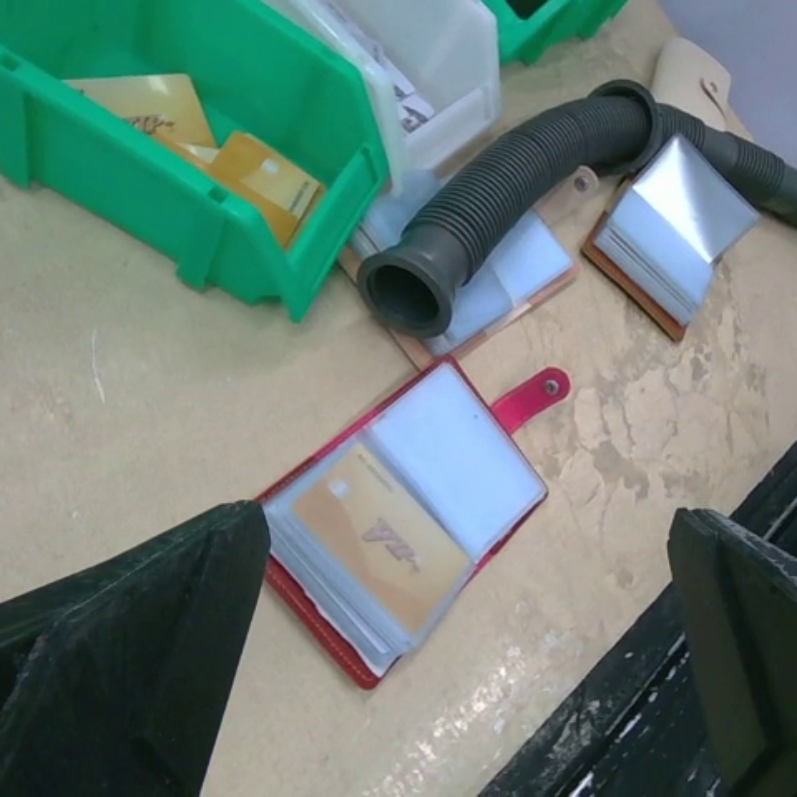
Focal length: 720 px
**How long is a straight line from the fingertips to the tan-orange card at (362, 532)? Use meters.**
0.212

